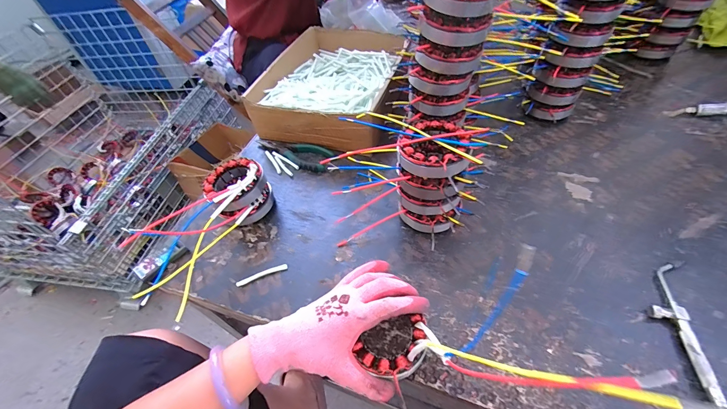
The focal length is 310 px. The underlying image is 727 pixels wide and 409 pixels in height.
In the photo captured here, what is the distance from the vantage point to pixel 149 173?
0.97 m

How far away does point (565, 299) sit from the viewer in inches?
14.26

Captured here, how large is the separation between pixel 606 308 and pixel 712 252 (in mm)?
169

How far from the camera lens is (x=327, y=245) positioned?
43.5 cm

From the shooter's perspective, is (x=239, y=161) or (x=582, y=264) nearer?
(x=582, y=264)

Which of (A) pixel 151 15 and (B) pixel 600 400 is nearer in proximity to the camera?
(B) pixel 600 400

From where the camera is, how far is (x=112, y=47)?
1141 millimetres

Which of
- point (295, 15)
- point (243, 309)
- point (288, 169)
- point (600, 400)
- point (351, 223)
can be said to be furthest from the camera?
point (295, 15)

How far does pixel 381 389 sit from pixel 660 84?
2.605 ft

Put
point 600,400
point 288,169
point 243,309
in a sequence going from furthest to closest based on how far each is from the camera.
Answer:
point 288,169
point 243,309
point 600,400

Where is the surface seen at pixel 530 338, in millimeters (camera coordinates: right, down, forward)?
(184, 147, 338)

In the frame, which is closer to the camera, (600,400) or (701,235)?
(600,400)

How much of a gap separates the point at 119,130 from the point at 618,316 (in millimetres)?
1865

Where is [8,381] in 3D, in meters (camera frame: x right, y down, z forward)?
(-1.063, 0.528, 0.920)

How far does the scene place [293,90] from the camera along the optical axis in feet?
1.86

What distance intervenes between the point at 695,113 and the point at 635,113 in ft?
0.28

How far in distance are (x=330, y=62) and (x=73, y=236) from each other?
2.527ft

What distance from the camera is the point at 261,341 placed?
0.29 metres

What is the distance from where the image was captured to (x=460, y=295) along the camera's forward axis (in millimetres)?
374

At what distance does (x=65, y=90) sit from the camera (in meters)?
1.22

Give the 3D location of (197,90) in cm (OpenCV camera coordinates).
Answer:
(-61.6, -42.4, 113.8)

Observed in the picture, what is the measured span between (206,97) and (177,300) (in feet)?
2.42

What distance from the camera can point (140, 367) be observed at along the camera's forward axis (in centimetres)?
33.1
